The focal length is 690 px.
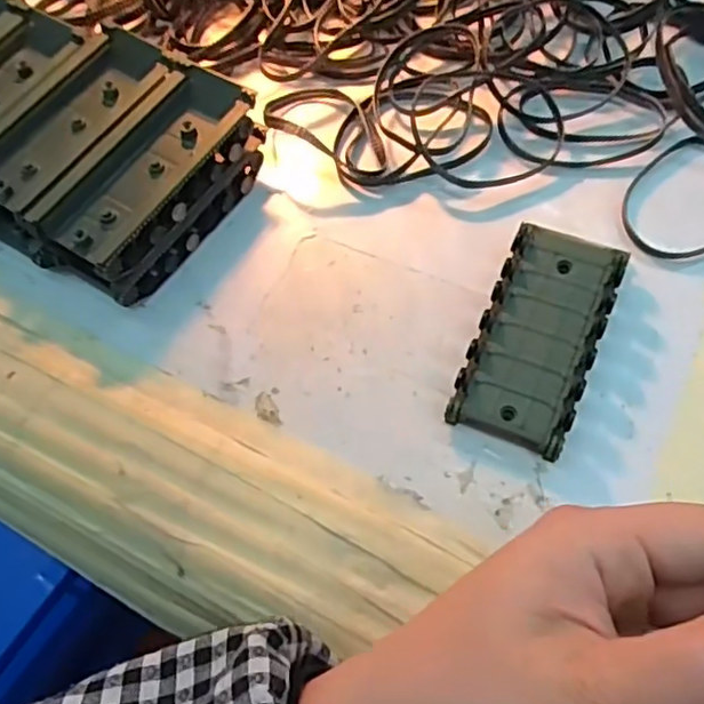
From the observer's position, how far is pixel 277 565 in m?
0.228

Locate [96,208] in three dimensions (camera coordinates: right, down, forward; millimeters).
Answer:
(-103, -58, 284)

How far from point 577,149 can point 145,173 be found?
0.614 ft

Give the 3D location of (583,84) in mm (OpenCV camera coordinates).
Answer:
(106, -123, 326)

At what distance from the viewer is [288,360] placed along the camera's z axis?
10.80 inches

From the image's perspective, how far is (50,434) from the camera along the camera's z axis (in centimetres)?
25.7

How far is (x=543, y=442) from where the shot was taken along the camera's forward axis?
24.1cm

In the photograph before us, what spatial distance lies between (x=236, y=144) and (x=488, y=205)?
0.111m

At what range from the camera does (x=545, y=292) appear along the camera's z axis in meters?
0.266

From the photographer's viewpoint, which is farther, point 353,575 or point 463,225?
point 463,225

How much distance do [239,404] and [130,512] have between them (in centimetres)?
5.6

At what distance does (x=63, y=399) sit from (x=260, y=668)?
14.6cm

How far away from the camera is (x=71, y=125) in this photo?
1.006ft

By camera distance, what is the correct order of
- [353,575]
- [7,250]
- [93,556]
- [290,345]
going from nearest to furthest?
[353,575]
[93,556]
[290,345]
[7,250]

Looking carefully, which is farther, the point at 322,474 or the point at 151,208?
the point at 151,208

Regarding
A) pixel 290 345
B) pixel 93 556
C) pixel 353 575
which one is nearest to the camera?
pixel 353 575

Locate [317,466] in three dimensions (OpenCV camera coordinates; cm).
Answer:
(-1.3, 4.2, 24.8)

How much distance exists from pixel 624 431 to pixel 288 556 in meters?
0.128

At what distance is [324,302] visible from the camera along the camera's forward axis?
286 mm

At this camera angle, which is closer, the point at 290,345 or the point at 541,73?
the point at 290,345

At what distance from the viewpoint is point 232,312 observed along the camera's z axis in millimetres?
286

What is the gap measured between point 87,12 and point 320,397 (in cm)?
25.6

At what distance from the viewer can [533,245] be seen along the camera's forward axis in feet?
0.903
